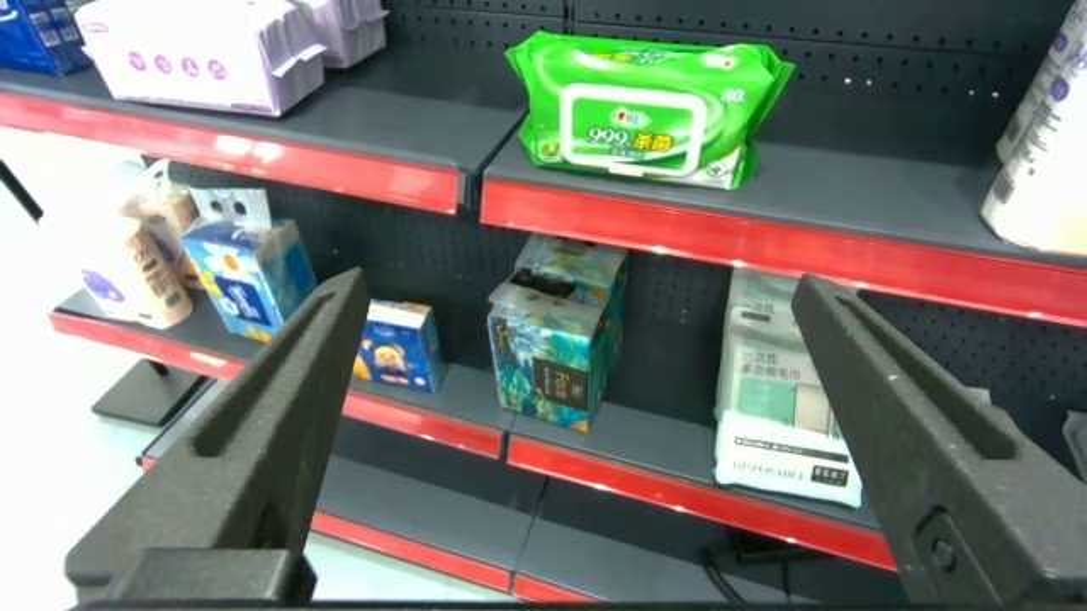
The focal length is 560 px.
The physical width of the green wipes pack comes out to 10.7 centimeters.
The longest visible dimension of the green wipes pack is 18.4 centimeters.
